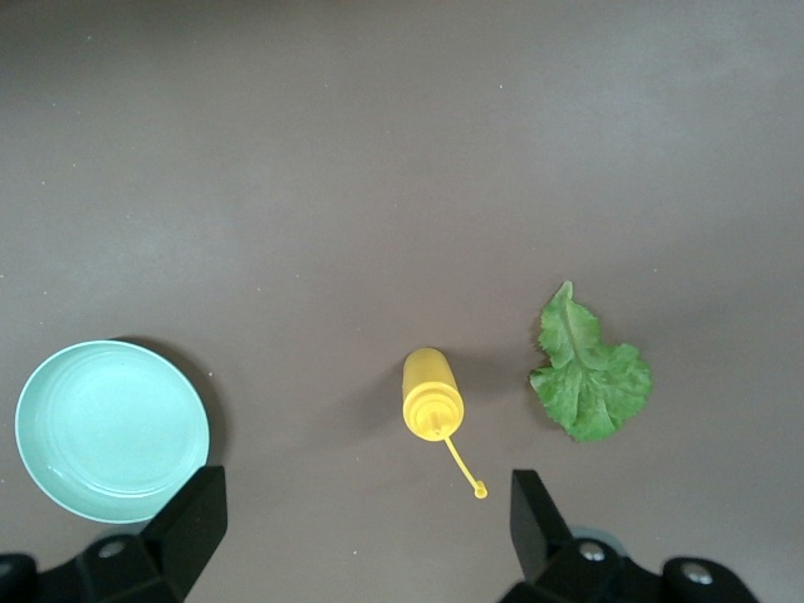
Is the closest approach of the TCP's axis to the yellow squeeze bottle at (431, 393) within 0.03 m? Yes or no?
No.

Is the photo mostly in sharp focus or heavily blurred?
Mostly in sharp focus

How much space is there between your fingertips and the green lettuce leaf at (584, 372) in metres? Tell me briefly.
Around 0.400 m to the green lettuce leaf at (584, 372).

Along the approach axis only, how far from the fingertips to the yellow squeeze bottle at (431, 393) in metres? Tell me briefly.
Estimated 0.206 m.

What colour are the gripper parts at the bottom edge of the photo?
Mostly black

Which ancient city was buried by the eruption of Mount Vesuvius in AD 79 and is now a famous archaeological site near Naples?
The Roman city of Pompeii was buried by the eruption.

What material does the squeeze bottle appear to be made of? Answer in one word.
Plastic

